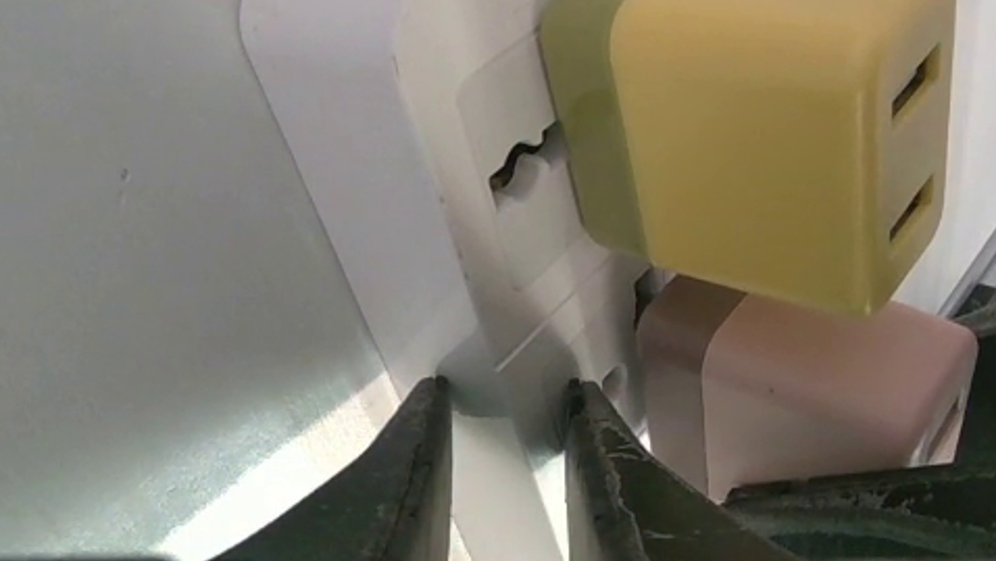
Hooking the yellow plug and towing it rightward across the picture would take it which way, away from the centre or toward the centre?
Away from the centre
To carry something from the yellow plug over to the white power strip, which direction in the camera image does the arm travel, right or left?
Left
